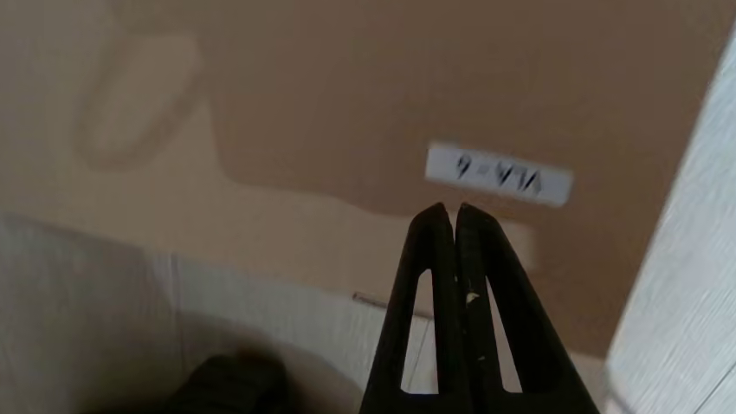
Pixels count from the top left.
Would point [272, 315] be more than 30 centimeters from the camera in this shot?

yes

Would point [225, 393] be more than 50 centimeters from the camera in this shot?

no

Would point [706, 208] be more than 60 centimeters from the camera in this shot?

no

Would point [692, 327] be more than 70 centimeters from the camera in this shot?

no

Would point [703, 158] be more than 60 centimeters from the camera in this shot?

no

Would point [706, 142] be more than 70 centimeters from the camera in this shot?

no

